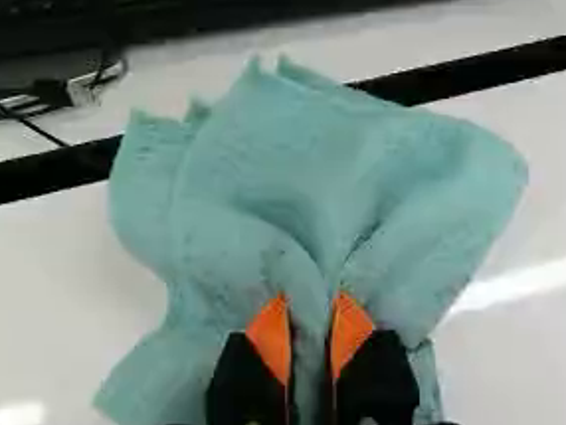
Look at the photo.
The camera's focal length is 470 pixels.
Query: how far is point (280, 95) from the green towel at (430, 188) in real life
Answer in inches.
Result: ~3.1 inches.
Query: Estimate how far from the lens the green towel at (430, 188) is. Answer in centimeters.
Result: ~18.7 centimeters.
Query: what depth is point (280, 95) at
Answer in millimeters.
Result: ~212 millimeters.
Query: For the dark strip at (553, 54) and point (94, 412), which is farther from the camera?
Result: The dark strip at (553, 54).
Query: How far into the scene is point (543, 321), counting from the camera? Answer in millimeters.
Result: ~206 millimeters.
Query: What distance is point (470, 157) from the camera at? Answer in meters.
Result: ~0.195 meters.
